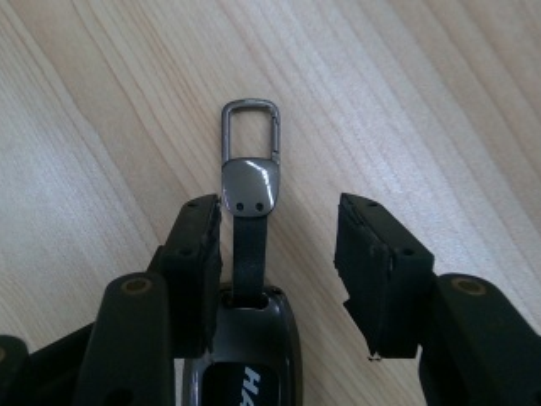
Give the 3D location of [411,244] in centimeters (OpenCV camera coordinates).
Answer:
(2.9, 0.8, 7.6)

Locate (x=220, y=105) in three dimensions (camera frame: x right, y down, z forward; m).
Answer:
(-0.019, -0.037, 0.138)

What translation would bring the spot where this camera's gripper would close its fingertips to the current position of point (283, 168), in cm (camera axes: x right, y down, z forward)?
(0.3, -1.9, 2.6)

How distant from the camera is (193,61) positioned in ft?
0.454

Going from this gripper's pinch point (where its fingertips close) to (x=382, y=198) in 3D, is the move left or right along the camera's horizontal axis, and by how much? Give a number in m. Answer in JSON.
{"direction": "right", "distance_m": 0.040}

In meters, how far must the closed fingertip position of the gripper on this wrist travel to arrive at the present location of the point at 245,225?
0.019

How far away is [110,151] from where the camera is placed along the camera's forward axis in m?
0.138

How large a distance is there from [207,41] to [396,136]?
0.079 m

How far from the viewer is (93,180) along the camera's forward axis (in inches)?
5.43

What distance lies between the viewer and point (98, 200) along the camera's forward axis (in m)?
0.138

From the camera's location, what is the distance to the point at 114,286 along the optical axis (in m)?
0.067

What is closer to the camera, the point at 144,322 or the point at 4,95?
the point at 144,322

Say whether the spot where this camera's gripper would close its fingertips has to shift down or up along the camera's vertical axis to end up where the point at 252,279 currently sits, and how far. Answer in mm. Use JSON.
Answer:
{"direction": "down", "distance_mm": 18}

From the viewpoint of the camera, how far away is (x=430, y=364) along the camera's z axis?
0.236ft

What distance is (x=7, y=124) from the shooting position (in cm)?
13.8

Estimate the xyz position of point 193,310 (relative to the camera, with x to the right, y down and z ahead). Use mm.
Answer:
(-16, 22, 75)

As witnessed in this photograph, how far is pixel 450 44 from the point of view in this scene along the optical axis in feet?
0.452

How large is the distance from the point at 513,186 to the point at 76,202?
0.163m

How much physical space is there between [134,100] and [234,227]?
6.3 centimetres

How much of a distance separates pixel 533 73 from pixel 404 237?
4.10 inches

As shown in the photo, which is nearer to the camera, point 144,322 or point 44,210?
point 144,322

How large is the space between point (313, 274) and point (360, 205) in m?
0.052

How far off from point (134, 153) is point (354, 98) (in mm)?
85

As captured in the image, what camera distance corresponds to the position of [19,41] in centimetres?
13.8
